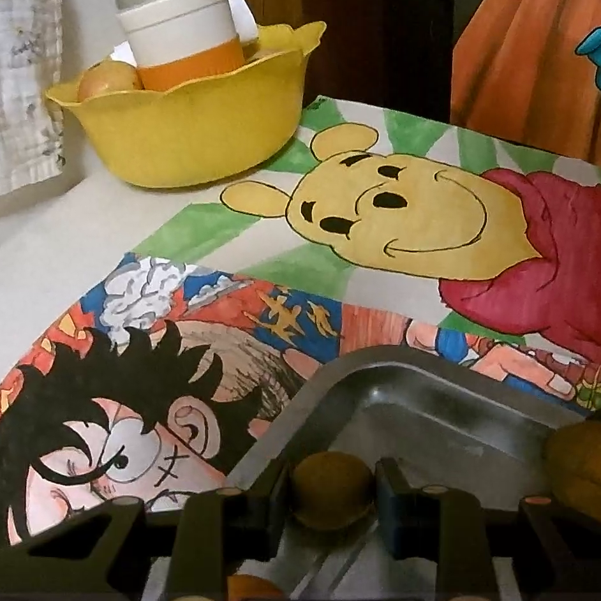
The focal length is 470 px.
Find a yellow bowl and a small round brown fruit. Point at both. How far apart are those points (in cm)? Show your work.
Yellow bowl: at (211, 128), depth ≈ 28.2 cm
Small round brown fruit: at (332, 485), depth ≈ 14.7 cm
Offset in the image plane ≈ 20.9 cm
Depth offset = 28.2 - 14.7 = 13.5 cm
Distance = sqrt(offset in the image plane^2 + depth offset^2) = sqrt(20.9^2 + 13.5^2) = 24.9 cm
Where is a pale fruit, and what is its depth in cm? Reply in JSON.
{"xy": [111, 76], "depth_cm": 27.7}
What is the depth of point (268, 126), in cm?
31.0
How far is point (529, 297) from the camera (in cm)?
23.9
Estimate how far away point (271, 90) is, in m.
0.284
